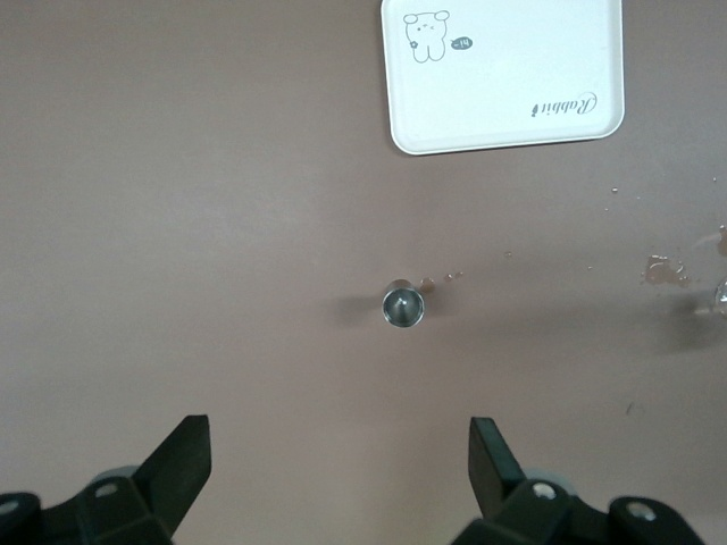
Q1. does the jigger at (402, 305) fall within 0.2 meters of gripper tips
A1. No.

